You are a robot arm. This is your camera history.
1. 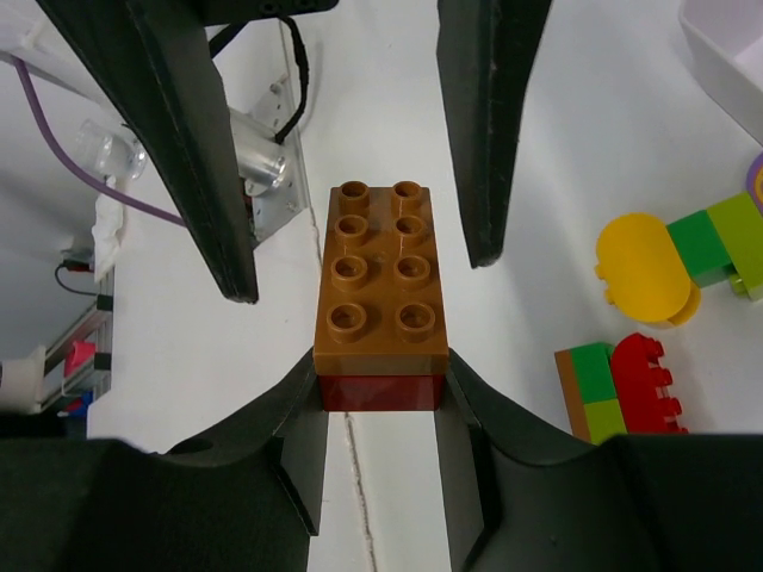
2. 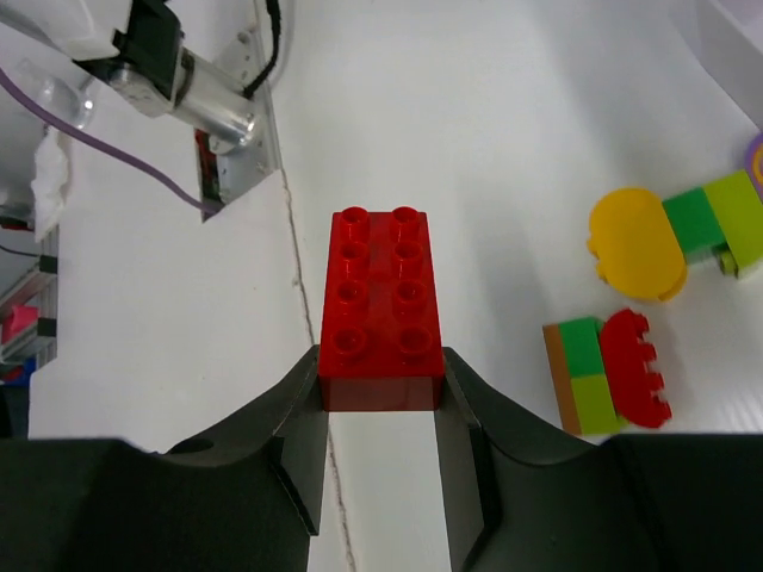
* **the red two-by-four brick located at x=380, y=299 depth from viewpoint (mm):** 133
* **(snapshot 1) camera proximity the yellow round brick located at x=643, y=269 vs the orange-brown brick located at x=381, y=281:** orange-brown brick
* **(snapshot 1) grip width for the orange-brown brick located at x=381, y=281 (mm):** 30
